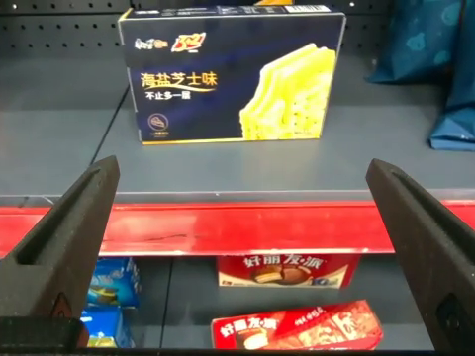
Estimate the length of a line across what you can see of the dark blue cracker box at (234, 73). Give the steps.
Actual size ≈ 18.7 cm
Edge pixels: (127, 77), (334, 71)
Size in the image = √((334 − 127)² + (77 − 71)²) = 207 px
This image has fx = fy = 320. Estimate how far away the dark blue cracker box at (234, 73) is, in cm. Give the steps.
Depth = focal length × actual size ÷ size in the image = 320 × 18.7 ÷ 207 = 28.9 cm
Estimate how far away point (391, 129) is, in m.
0.332
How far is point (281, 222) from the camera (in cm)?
26.3
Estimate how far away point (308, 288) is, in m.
0.684
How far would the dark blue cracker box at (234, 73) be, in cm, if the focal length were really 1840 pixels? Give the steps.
Depth = focal length × actual size ÷ size in the image = 1840 × 18.7 ÷ 207 = 166.2 cm
